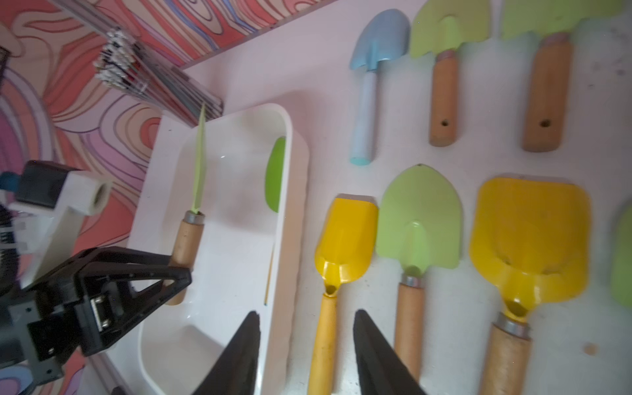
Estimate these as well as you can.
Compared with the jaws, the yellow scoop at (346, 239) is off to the right.
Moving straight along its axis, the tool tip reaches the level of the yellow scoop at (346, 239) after five inches.
